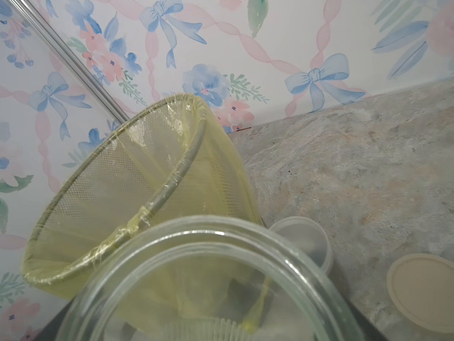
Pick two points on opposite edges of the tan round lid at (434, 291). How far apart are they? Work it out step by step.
True span ≈ 7.5 cm
Opposite edges: (418, 324), (450, 261)
Span in the image = sqrt((450 - 418)^2 + (324 - 261)^2) = 71 px
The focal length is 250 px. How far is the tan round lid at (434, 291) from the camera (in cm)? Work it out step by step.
Depth = focal length * true span / span in the image = 250 * 7.5 / 71 = 26.4 cm
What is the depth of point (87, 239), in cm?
35.4
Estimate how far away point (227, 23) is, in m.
0.59
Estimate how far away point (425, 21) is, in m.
0.46
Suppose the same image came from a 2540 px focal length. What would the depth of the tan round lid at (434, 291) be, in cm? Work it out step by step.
Depth = focal length * true span / span in the image = 2540 * 7.5 / 71 = 268.3 cm
